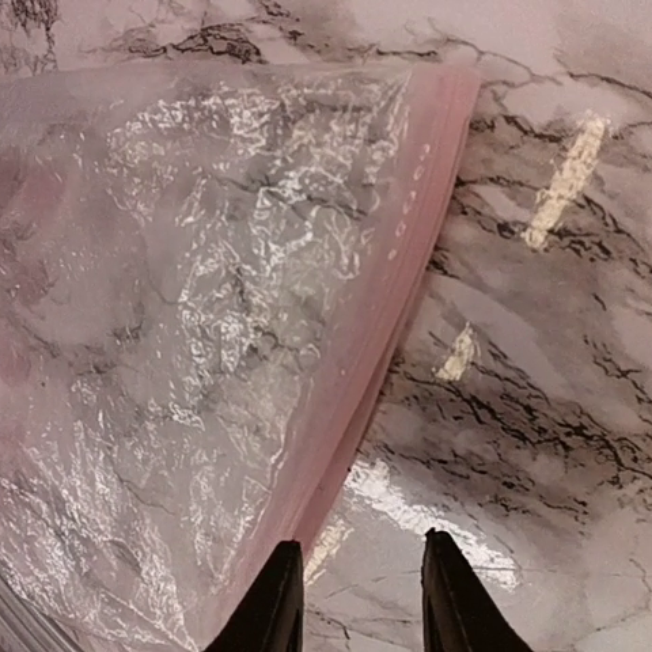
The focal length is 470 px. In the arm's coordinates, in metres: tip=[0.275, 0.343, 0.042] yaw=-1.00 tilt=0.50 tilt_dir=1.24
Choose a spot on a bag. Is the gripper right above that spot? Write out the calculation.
Bag: pixel (179, 251)
Going straight down, the gripper lands at: (394, 496)
Offset right in the image ≈ -0.068 m
Offset up in the image ≈ 0.071 m
Image right, in the arm's axes = (cos(yaw), sin(yaw)) = (cos(-1.00), sin(-1.00)) = (0.540, -0.841)
Image up, in the arm's axes = (-sin(yaw), cos(yaw)) = (0.841, 0.540)
Move = offset right × image right + offset up × image up = -0.068 × (0.540, -0.841) + 0.071 × (0.841, 0.540) = (0.023, 0.096) m
New position = tip + move = (0.275, 0.343) + (0.023, 0.096) = (0.298, 0.439) m
Length of the move = √(0.023² + 0.096²) = 0.099 m
Lined up (within 0.02 m)? 0.099 ≥ 0.02, so no
